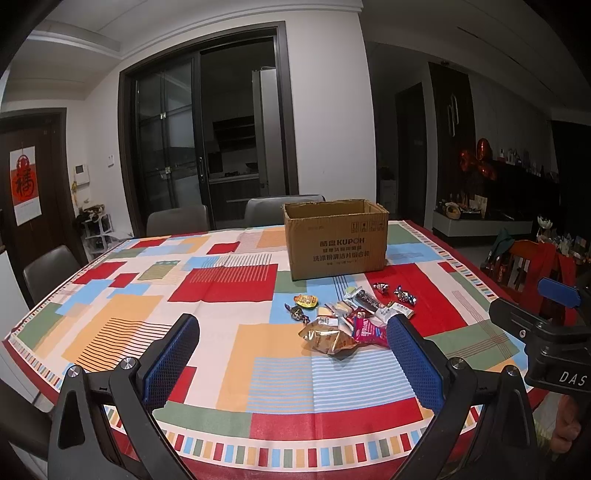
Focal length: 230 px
1. Depth to the spot at (231, 119), please. Report lengths in cm. Answer in a sentence.
The distance from the camera to the spot at (231, 119) is 319.8 centimeters.
2. Of the spot at (470, 179) and the spot at (148, 238), which sits deeper in the scene? Answer in a sentence.
Of the spot at (470, 179) and the spot at (148, 238), the one with the larger depth is the spot at (470, 179).
3. I'm trying to figure out how much farther back the spot at (443, 220) is than the spot at (254, 239). Any idea in cm? Answer in a sentence.
The spot at (443, 220) sits deeper in the scene than the spot at (254, 239), by 134.9 centimeters.
4. Now find how far the spot at (248, 292) is from the spot at (148, 238). Report lengths in cm. Answer in a sentence.
From the spot at (148, 238) to the spot at (248, 292) it is 80.5 centimeters.
5. Determine the distance from the spot at (231, 119) to the spot at (438, 374). Report lengths in cm. Answer in a sentence.
The spot at (231, 119) and the spot at (438, 374) are 397.7 centimeters apart.
6. i need the depth for the spot at (438, 374)
Report lengths in cm. Answer in a sentence.
Seen from the camera, the spot at (438, 374) lies at a depth of 5.9 centimeters.
7. distance from camera to the spot at (248, 292) in cm? Answer in a sentence.
The spot at (248, 292) lies at roughly 49.7 centimeters from the camera.
